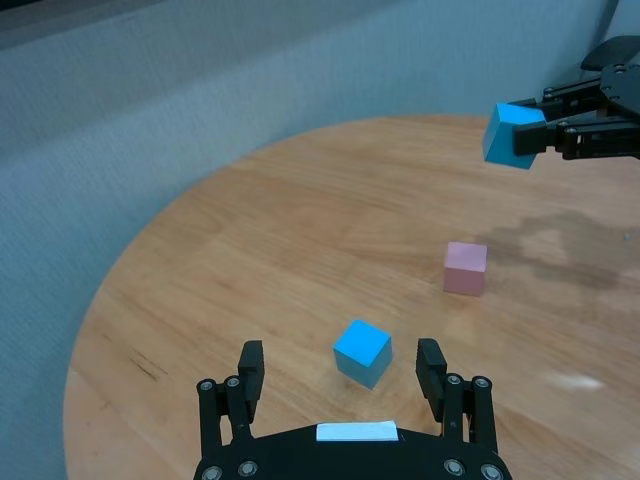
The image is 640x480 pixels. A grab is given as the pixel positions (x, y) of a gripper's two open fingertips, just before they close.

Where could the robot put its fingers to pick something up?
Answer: [[329, 332], [408, 387]]

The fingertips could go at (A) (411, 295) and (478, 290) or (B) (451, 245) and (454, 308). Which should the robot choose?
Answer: B

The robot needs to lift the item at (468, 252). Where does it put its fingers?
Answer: [[431, 271], [497, 280]]

